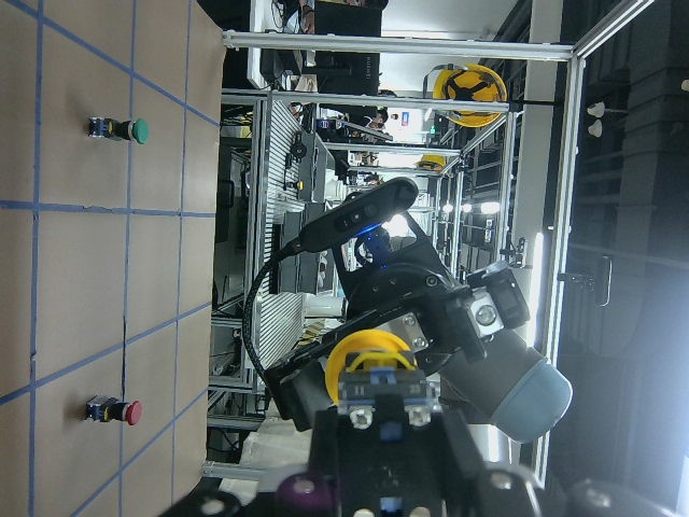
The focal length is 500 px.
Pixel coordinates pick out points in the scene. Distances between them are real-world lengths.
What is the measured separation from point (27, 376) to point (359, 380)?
65.0cm

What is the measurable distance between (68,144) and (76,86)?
0.285ft

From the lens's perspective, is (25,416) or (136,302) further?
(136,302)

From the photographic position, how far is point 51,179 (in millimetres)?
669

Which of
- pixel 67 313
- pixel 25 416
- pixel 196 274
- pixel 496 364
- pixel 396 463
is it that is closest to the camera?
pixel 396 463

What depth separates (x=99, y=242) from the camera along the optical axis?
791 millimetres

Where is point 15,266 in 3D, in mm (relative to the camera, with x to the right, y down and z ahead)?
(-411, 10, 609)

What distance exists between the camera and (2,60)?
57.2 centimetres

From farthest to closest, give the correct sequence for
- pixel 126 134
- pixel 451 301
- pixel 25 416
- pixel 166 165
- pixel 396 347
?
pixel 166 165
pixel 126 134
pixel 25 416
pixel 451 301
pixel 396 347

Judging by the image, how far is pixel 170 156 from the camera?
1045 mm

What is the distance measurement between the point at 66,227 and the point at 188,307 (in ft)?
1.68

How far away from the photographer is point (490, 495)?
108 millimetres

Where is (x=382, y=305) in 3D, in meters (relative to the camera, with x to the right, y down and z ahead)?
(0.016, 0.026, 0.274)

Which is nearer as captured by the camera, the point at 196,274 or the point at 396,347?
the point at 396,347

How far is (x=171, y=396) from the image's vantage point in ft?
3.70

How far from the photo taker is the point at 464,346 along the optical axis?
0.841ft

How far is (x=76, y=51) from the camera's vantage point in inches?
27.88

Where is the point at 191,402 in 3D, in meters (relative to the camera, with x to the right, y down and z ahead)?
(-0.402, 0.356, 1.244)

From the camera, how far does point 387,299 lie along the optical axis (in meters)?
0.29

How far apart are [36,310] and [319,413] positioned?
646mm

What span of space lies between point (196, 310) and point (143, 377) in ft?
0.93

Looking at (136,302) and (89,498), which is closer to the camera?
(89,498)

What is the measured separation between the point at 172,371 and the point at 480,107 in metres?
1.72
